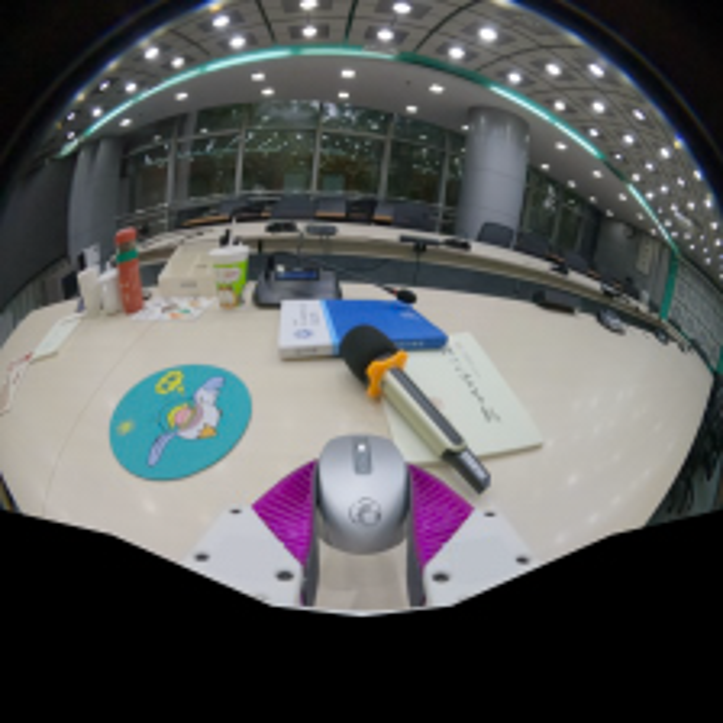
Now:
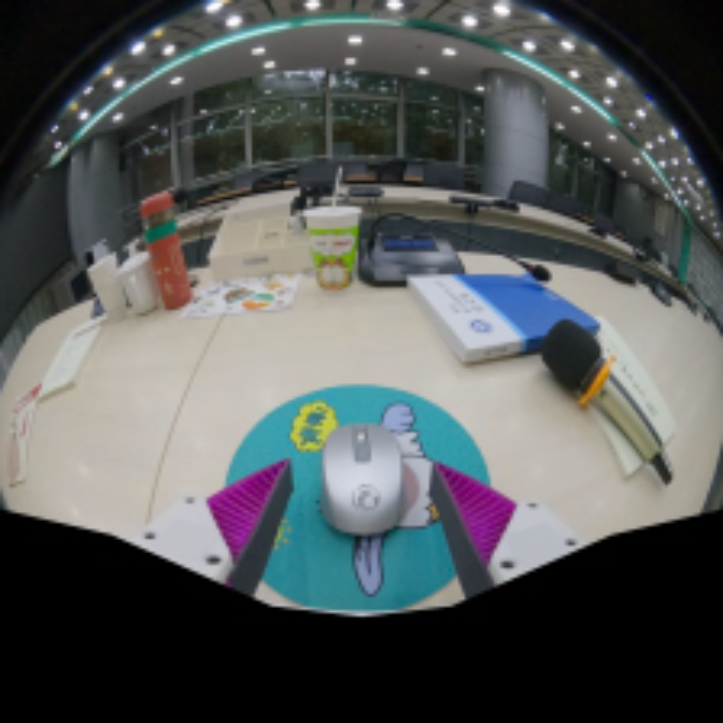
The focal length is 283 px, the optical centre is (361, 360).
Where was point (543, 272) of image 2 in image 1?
[410, 295]
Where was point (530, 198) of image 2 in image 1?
[500, 239]
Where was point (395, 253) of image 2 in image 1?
[285, 282]
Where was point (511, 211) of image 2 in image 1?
[462, 249]
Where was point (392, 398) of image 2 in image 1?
[218, 373]
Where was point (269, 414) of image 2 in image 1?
[151, 375]
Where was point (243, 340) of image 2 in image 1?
[159, 336]
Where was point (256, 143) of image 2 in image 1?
[250, 169]
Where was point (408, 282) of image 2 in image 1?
[281, 304]
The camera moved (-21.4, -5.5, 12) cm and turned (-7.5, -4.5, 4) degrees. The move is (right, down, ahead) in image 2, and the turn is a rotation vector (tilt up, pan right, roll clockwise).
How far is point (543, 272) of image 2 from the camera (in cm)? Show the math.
Match in image 1: (410, 295)
Lens distortion: too large to triangulate
Depth by eye ~ 43.9 cm
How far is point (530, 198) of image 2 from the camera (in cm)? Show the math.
Match in image 1: (500, 239)
Lens distortion: too large to triangulate
Depth by eye ~ 250.5 cm
